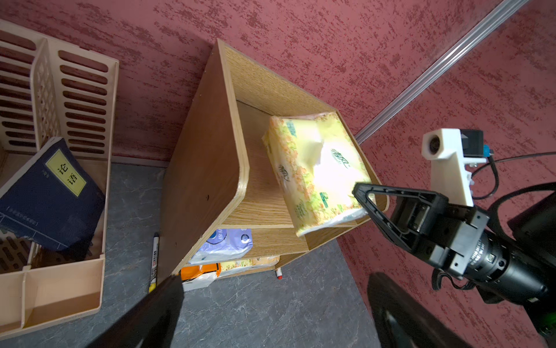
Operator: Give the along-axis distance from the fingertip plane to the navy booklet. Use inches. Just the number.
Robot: 7.8
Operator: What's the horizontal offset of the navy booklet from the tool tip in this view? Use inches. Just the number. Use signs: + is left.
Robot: 14.1
